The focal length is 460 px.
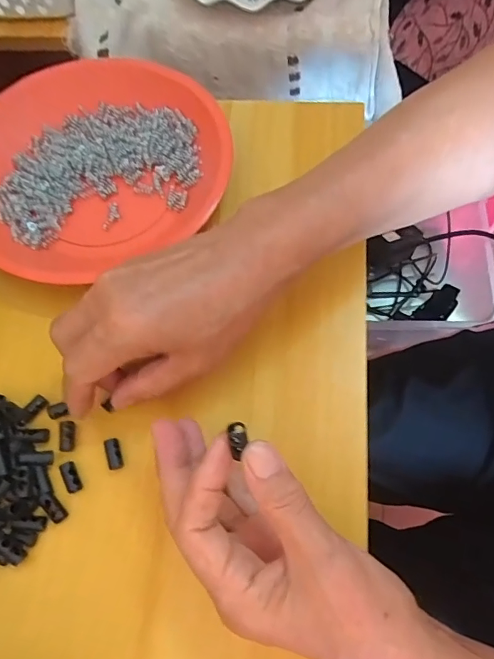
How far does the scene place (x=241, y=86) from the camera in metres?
0.52

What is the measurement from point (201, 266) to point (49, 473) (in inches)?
6.16

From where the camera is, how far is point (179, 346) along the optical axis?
0.24 m

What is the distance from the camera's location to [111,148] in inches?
14.76

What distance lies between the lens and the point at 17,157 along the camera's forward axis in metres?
0.39

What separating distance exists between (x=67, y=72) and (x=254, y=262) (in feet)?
0.88

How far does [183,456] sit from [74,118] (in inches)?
11.79

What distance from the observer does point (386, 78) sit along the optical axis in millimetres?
485

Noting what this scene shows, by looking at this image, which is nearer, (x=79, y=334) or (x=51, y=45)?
(x=79, y=334)

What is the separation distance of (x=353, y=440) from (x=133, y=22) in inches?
17.89

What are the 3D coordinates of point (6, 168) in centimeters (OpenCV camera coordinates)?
(-17.8, -11.7, 38.2)

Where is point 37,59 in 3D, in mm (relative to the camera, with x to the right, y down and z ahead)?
(-216, -277, 544)

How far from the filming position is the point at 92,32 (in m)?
0.49

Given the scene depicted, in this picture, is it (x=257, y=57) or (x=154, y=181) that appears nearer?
(x=154, y=181)

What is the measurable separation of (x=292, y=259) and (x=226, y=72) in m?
0.34

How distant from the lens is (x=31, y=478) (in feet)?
0.89

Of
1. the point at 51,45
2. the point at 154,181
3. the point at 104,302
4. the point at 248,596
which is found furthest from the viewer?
the point at 51,45

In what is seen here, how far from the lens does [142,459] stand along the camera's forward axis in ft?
0.94

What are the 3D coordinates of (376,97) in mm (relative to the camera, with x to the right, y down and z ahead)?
(135, -233, 497)

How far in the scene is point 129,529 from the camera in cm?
26.8

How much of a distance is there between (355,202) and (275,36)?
300 mm

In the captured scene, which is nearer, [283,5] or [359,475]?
[359,475]

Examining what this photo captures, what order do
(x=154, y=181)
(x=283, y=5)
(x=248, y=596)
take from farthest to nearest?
(x=283, y=5) > (x=154, y=181) > (x=248, y=596)
